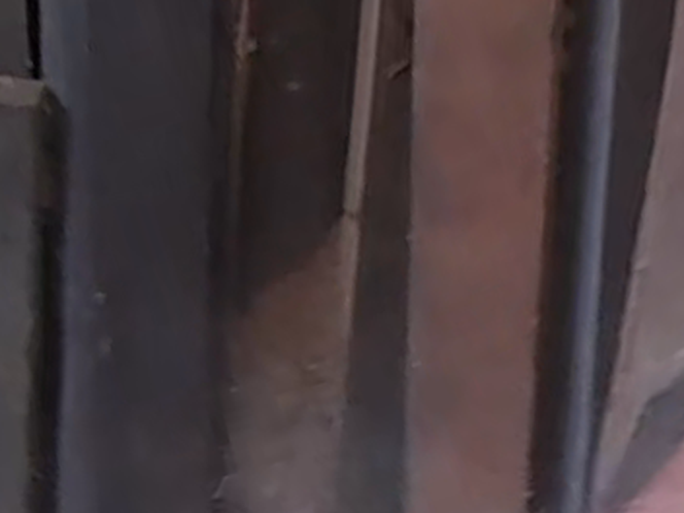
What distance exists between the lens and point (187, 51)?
97.3 cm

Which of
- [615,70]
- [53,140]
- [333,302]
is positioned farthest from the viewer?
[333,302]

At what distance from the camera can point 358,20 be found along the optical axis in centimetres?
112.5

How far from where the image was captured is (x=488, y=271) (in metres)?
1.027

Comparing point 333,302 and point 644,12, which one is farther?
point 333,302

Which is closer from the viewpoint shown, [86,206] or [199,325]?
[86,206]

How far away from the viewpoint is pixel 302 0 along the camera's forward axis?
105.9 cm

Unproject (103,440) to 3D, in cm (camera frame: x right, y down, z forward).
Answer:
(-20.6, 15.9, 100.7)

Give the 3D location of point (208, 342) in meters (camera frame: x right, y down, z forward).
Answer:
(-0.117, 0.076, 1.026)

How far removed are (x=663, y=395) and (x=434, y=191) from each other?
0.813 ft

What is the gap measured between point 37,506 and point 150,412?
12.8 centimetres

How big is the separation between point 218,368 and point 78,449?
0.141 meters

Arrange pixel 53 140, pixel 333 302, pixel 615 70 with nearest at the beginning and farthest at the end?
pixel 53 140 < pixel 615 70 < pixel 333 302

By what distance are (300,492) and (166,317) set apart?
0.876 feet

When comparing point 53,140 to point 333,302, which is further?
point 333,302

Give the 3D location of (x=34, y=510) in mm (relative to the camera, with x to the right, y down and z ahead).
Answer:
(-269, 222, 1013)

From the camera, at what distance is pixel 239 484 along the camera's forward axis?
3.581 ft

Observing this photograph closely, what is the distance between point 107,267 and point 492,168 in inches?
13.03

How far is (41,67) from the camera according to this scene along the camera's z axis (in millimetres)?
1060

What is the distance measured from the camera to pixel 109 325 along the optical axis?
0.949 meters

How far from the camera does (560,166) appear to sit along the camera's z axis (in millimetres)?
1015

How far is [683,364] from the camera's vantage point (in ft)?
3.084

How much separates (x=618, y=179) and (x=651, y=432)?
0.221 meters
